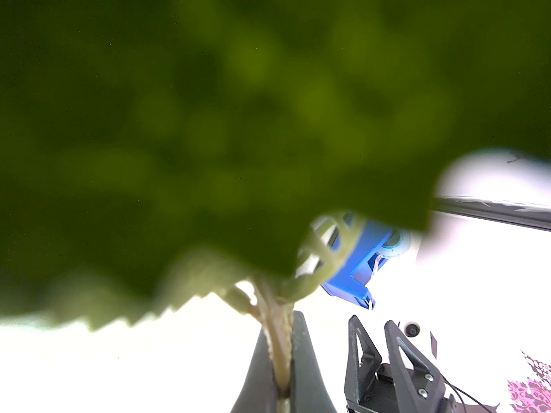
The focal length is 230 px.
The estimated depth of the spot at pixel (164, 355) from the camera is 18.0 cm.
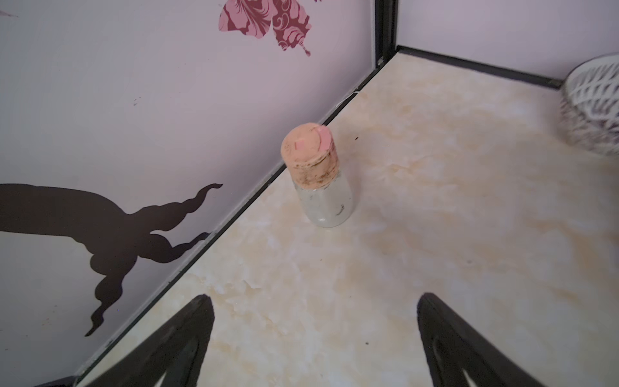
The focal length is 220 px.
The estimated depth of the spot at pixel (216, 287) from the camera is 26.7 cm.
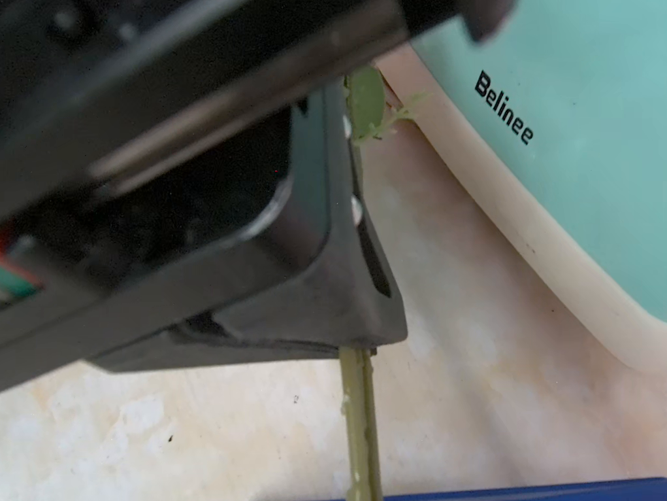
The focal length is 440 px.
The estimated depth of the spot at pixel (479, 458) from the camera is 19.6 cm.
